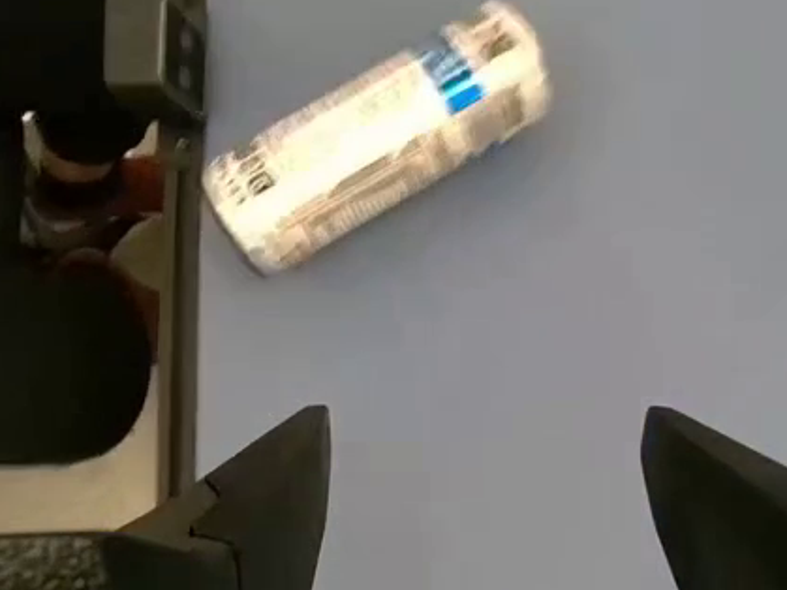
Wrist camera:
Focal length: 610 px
Quick one: lateral offset from the jaws to the white canned beverage near [307, 153]?
A. left 0.062 metres
B. right 0.062 metres
A

How deep is the white canned beverage near [307, 153] relative to the fingertips, in the gripper's pointing direction?
A. 0.208 metres
B. 0.145 metres
B

Identify whether the end effector should move up or down in the wrist image to point at the white canned beverage near [307, 153].
A. down
B. up
B

